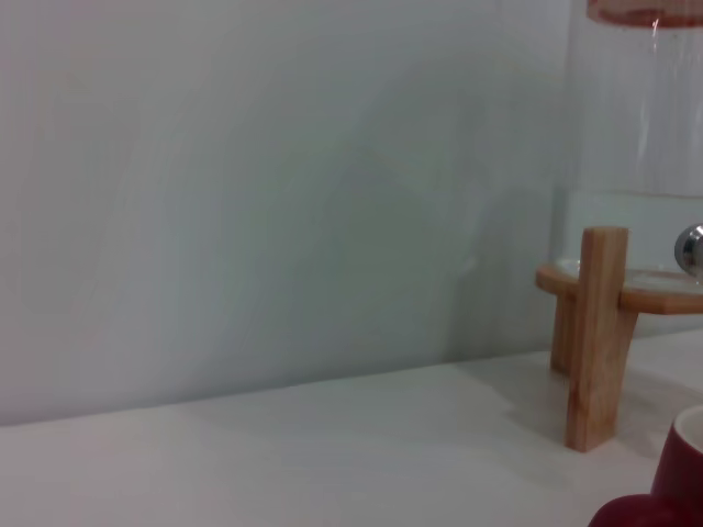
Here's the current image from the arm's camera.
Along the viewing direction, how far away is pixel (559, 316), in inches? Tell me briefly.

The estimated depth of pixel (559, 316) from the camera is 22.8 inches.

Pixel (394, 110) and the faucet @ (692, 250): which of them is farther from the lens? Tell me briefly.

Of pixel (394, 110) and the faucet @ (692, 250), the one sitting further away is pixel (394, 110).

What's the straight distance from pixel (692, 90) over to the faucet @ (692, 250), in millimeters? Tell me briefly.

The distance of pixel (692, 90) from the faucet @ (692, 250) is about 153 millimeters.

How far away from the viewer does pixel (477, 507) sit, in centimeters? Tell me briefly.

The camera is separated from pixel (477, 507) by 35.3 centimeters.

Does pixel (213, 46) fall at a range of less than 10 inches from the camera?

Nope

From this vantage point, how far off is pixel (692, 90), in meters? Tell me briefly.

The z-distance from the camera to pixel (692, 90) is 0.488 meters.

